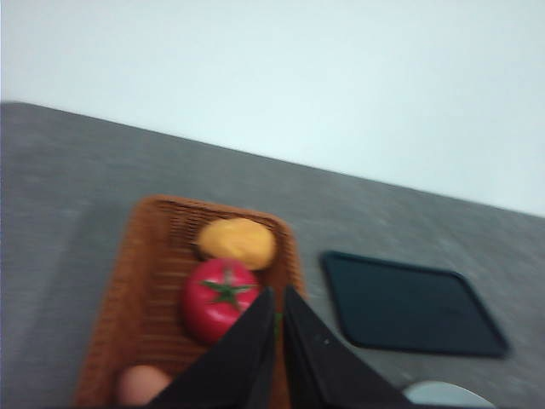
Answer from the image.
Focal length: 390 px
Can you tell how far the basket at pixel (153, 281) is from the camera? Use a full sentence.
The photo places the basket at pixel (153, 281) at a depth of 0.439 m.
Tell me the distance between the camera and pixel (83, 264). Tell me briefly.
The photo places pixel (83, 264) at a depth of 0.439 m.
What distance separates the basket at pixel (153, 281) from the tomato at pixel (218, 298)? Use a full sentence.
The estimated distance from the tomato at pixel (218, 298) to the basket at pixel (153, 281) is 0.111 m.
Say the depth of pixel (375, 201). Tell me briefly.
In camera coordinates, pixel (375, 201) has a depth of 0.804 m.
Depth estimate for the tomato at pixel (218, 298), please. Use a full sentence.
The photo places the tomato at pixel (218, 298) at a depth of 0.367 m.
